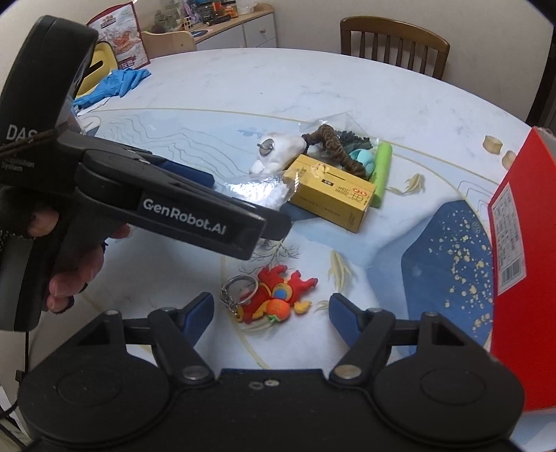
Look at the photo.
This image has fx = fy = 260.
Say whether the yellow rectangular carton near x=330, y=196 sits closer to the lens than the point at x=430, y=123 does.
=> yes
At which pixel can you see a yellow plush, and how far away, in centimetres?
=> not in frame
